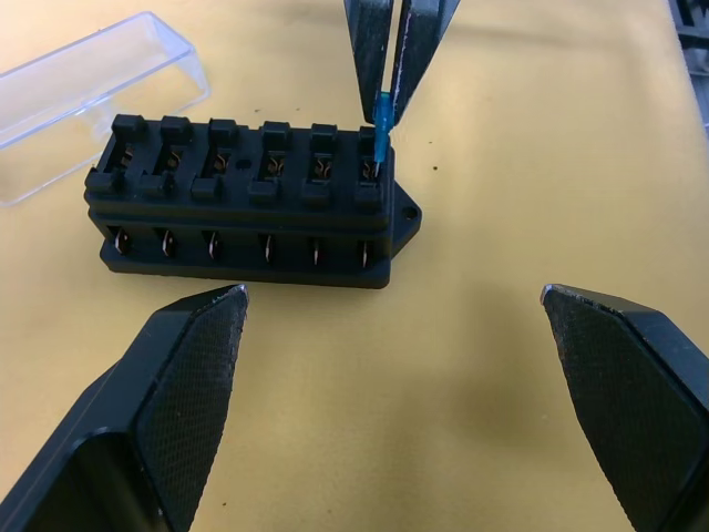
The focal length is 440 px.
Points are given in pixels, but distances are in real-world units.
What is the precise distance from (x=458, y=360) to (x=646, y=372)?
0.06 m

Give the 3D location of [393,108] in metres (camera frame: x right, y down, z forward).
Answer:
(0.011, -0.040, 0.112)

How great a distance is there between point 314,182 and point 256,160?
20mm

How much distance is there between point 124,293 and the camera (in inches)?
5.44

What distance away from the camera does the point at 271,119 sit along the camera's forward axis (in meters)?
0.17

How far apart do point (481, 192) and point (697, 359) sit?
10.0 cm

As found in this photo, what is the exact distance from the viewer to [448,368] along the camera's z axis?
4.75 inches

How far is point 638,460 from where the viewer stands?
0.07m

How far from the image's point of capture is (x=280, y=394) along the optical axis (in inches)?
4.67

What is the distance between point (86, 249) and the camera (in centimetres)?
14.6

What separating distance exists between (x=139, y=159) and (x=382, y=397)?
98 mm

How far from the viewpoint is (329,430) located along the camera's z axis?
113 mm

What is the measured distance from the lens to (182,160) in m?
0.13

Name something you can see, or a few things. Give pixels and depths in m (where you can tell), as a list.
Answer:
- clear plastic cover [83, 95]
- black rectangular plastic fuse box [249, 198]: 0.120 m

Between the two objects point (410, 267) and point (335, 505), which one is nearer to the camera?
point (335, 505)

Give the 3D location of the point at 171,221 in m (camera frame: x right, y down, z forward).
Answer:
(-0.052, -0.012, 0.126)

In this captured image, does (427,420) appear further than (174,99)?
No

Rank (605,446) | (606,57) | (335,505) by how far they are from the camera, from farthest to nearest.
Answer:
(606,57) → (335,505) → (605,446)
